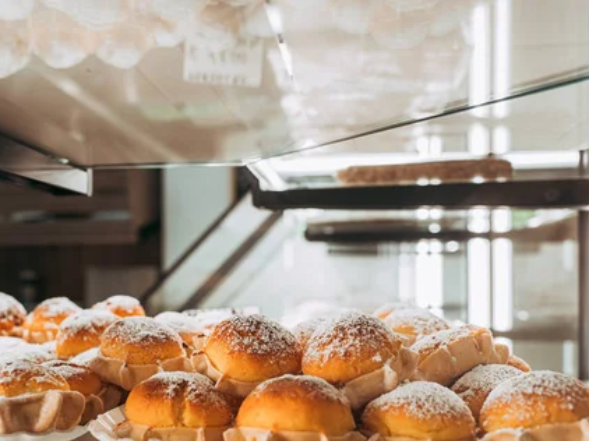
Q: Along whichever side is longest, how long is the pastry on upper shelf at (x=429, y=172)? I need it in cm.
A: about 17.2 cm
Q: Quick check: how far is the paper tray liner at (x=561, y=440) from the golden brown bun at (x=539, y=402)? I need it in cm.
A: about 2.5 cm
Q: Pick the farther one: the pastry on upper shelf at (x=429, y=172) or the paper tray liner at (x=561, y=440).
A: the pastry on upper shelf
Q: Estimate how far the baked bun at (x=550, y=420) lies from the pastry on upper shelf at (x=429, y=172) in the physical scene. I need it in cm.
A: about 48.5 cm
